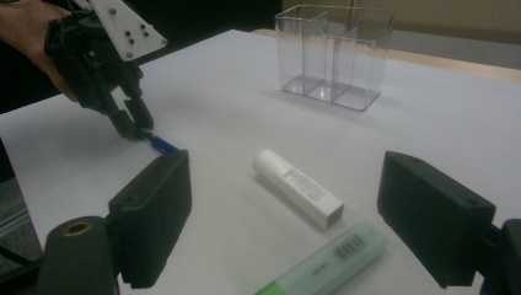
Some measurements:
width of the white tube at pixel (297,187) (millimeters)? About 25 mm, judging by the image.
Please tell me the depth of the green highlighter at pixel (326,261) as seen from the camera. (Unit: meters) About 0.170 m.
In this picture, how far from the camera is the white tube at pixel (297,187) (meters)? Approximately 0.215 m.
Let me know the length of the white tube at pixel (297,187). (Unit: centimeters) I'd put the white tube at pixel (297,187) at 8.7 cm.
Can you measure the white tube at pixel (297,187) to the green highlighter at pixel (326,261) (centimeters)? Roughly 6.2 cm.
